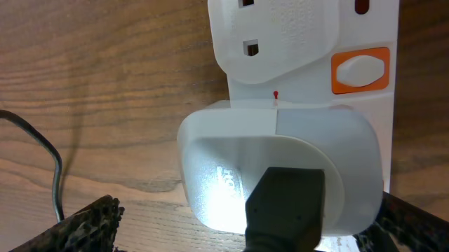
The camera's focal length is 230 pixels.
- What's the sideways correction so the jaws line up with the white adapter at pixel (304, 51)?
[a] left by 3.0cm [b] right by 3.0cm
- [b]
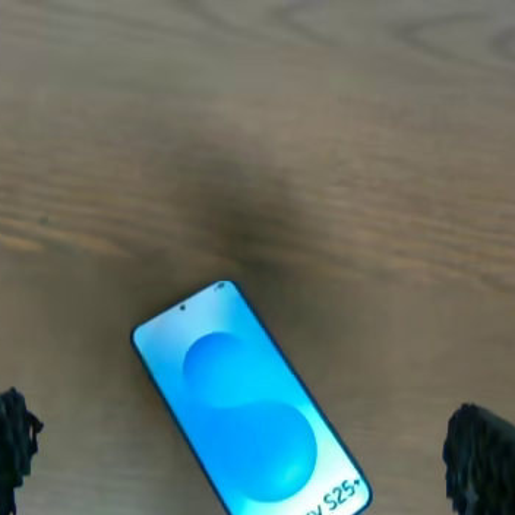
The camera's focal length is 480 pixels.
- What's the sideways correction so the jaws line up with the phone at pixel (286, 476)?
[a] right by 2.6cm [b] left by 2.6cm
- [a]
